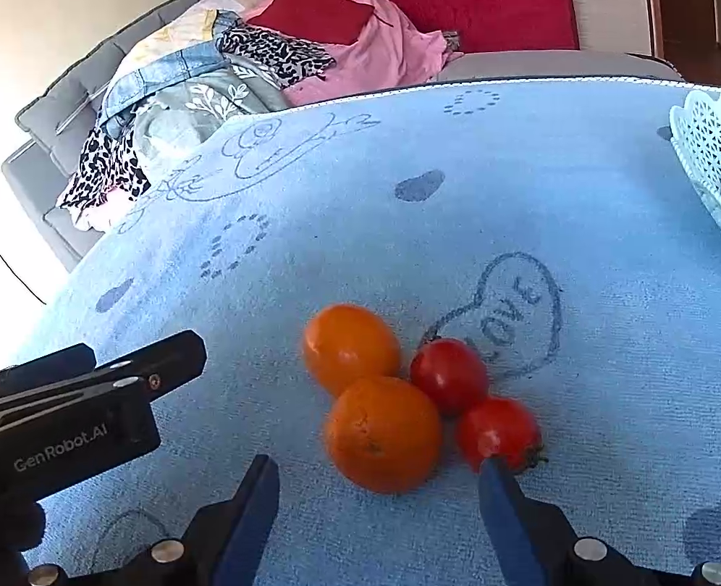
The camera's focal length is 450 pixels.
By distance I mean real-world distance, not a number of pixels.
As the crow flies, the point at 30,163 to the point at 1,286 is 47.7 centimetres.
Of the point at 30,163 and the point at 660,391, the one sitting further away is the point at 30,163.
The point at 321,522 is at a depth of 14.3 centimetres.
